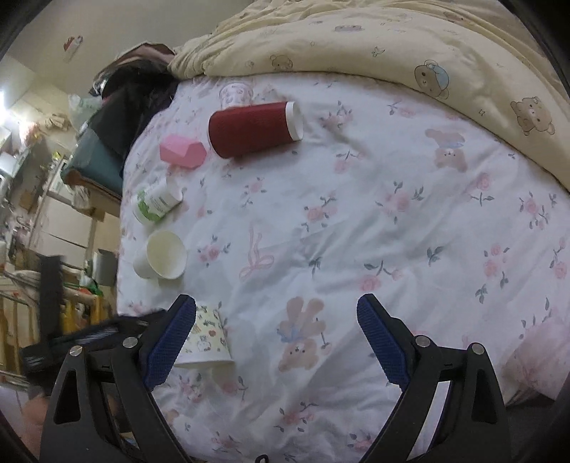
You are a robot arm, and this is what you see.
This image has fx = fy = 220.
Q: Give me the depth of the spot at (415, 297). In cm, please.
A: around 17.0 cm
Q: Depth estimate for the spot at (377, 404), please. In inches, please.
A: around 5.7 in
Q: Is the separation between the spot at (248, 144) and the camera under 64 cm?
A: yes
